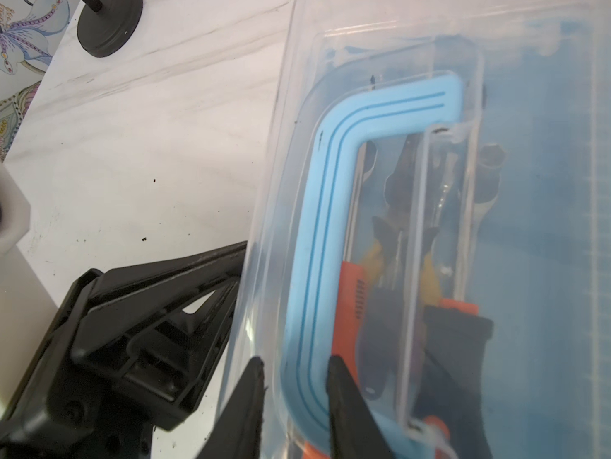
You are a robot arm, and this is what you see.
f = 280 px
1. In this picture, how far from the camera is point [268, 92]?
276 mm
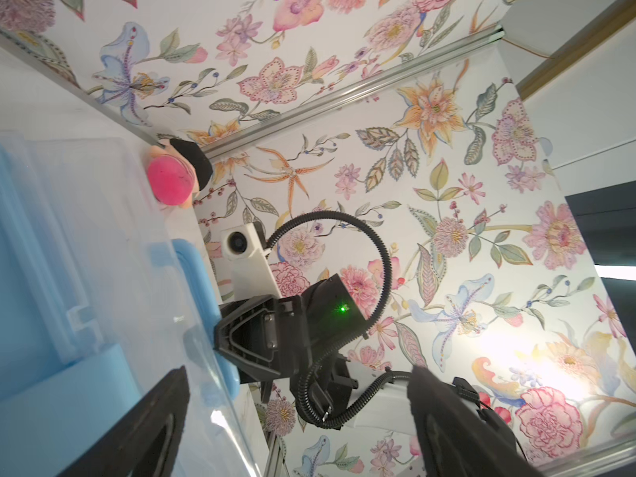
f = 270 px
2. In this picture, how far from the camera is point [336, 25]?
524 mm
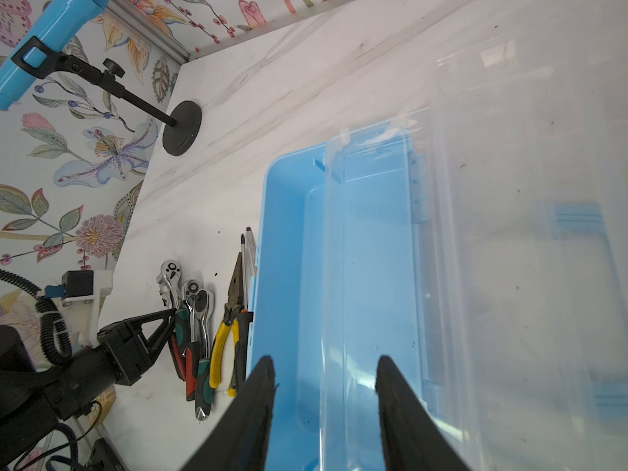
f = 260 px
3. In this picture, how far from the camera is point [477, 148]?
239 mm
